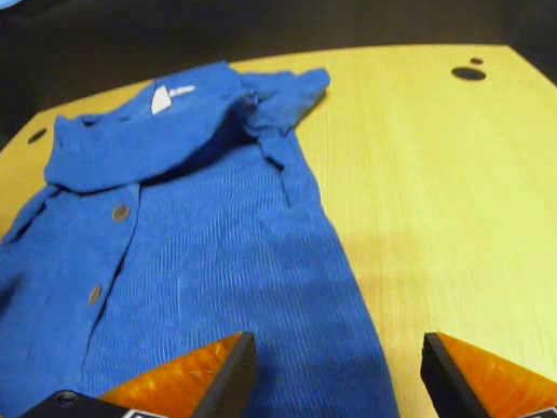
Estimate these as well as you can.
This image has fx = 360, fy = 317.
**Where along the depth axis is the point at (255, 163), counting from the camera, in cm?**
36.5 centimeters.

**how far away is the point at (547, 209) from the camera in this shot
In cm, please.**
24.8 centimeters.

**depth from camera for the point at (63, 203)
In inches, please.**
15.1 inches.

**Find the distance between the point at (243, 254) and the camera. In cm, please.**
28.1 centimeters.

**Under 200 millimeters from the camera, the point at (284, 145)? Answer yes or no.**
No.

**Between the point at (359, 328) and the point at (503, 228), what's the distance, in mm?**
158 millimeters.

